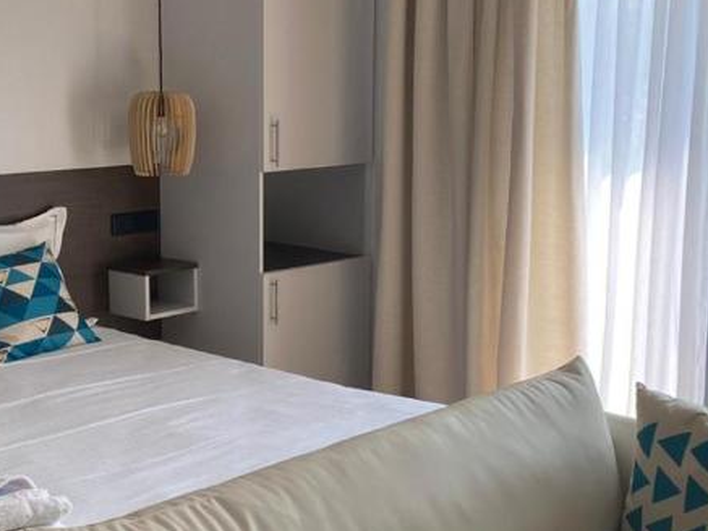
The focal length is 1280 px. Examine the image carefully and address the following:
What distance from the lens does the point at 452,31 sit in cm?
451

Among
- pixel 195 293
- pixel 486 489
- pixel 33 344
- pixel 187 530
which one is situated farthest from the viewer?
pixel 195 293

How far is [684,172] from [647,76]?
1.11ft

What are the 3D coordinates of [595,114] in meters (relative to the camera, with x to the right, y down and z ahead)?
(0.80, -0.51, 4.32)

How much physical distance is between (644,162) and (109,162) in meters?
1.93

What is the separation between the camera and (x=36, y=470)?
3003 millimetres

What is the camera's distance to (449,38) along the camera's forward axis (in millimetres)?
4538

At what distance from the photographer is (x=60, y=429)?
10.9ft

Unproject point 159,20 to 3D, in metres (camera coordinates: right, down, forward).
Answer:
(-0.74, -0.93, 4.81)

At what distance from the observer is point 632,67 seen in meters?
4.21

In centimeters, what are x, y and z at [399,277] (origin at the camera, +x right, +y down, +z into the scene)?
(16, 4, 475)

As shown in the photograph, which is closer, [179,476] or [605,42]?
[179,476]

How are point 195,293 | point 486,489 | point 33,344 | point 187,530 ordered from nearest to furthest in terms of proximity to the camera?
1. point 187,530
2. point 486,489
3. point 33,344
4. point 195,293

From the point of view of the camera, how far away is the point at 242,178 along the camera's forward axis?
4.64 metres

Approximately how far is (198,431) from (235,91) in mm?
1649

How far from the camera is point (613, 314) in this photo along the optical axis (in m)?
4.32

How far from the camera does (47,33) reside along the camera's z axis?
14.7ft

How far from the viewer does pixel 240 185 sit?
4645 millimetres

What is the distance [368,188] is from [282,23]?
0.81m

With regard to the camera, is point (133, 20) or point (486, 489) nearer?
point (486, 489)

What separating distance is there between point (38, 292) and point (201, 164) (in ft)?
2.89

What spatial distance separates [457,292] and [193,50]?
1.31 metres

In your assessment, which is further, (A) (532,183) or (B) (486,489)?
(A) (532,183)
